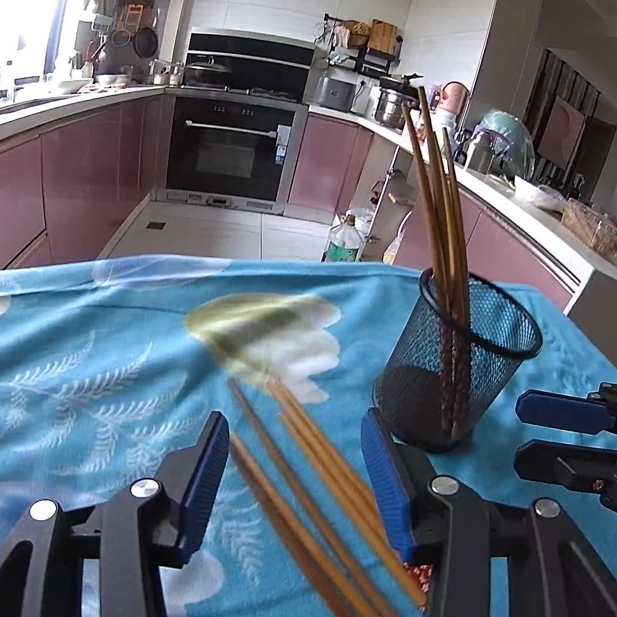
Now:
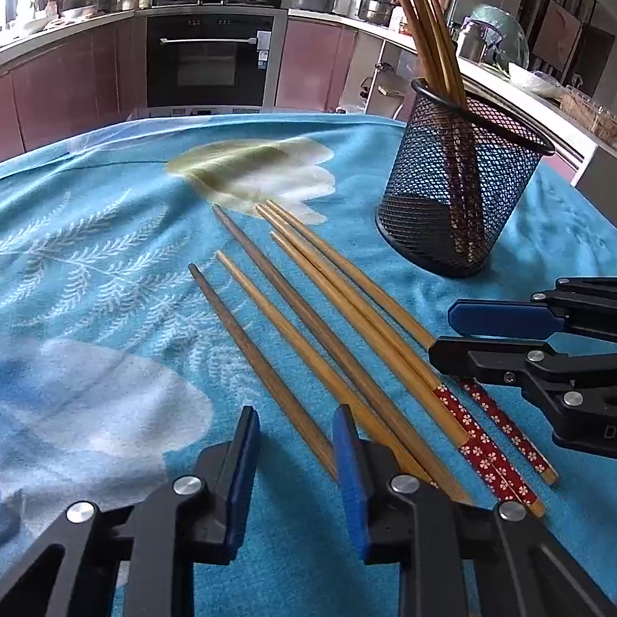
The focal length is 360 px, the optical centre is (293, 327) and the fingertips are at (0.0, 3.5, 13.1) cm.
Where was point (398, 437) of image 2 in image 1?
[368, 599]
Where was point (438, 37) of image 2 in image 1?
[451, 220]
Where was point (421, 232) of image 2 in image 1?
[412, 413]
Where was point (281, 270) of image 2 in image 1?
[285, 452]
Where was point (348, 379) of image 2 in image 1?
[332, 554]
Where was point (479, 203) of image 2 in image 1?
[467, 390]
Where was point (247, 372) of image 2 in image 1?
[253, 545]
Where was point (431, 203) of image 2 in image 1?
[426, 378]
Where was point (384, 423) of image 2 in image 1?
[358, 589]
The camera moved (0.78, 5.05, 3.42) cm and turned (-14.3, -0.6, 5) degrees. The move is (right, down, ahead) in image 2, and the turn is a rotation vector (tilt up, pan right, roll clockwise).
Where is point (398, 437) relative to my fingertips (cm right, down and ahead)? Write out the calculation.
Match in image 1: (368, 599)
Lens distortion: too large to triangulate
Estimated depth ≈ 13.2 cm
Right of the camera ≈ 4.1 cm
Down from the camera ≈ 4.3 cm
From the fingertips = (right, down, depth) - fingertips = (4.1, 4.3, 13.2) - (0.0, 3.5, 13.1) = (4.1, 0.8, 0.1) cm
Between the fingers? maybe
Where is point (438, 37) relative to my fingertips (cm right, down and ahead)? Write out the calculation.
Match in image 1: (451, 220)
Lens distortion: too large to triangulate
Estimated depth ≈ 14.8 cm
Right of the camera ≈ 8.6 cm
Down from the camera ≈ -17.3 cm
From the fingertips = (right, down, depth) - fingertips = (8.6, -17.3, 14.8) - (0.0, 3.5, 13.1) = (8.6, -20.8, 1.7) cm
Between the fingers? no
